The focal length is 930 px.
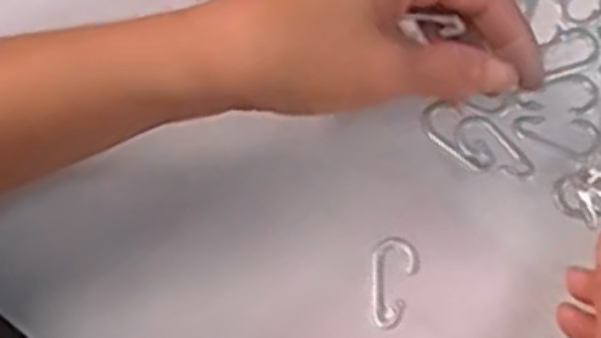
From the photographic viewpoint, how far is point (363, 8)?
31.1 centimetres

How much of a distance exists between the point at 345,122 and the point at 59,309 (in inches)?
5.69

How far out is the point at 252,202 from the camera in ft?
1.31

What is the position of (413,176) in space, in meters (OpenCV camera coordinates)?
(0.048, 0.003, 0.408)

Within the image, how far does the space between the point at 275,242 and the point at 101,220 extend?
0.07 meters

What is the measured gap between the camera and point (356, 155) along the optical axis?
40.7 cm

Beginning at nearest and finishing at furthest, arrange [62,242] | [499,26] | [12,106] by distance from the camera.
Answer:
[12,106] → [499,26] → [62,242]

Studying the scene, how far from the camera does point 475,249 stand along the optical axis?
0.40m

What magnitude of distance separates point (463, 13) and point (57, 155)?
0.506 ft

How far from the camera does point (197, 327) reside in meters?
0.39

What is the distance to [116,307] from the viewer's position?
38.2 centimetres

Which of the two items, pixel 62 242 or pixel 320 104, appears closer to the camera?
pixel 320 104

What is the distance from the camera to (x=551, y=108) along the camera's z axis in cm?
41.5

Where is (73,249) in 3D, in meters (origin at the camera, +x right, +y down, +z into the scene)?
(-0.094, 0.033, 0.383)

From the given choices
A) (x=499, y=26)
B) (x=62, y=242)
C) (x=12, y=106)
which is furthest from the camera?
(x=62, y=242)

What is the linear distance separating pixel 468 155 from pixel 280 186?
0.271ft

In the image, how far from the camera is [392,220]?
40.3cm

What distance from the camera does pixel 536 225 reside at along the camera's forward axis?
40.5 cm

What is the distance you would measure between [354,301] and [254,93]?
0.12m

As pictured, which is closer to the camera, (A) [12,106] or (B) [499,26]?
(A) [12,106]

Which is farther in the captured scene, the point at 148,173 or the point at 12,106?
the point at 148,173

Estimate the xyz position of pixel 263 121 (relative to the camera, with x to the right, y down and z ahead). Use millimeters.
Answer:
(-16, -21, 404)

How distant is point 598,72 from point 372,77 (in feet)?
0.48
